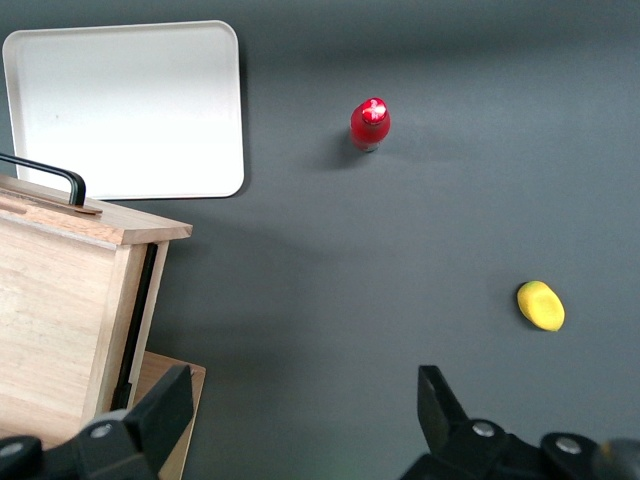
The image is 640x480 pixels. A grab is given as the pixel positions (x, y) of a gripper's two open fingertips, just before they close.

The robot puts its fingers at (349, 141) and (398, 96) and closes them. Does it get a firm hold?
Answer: Yes

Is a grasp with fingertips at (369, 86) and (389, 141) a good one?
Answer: Yes

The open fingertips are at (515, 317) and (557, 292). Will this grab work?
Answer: Yes

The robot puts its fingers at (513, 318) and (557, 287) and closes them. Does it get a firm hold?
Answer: Yes

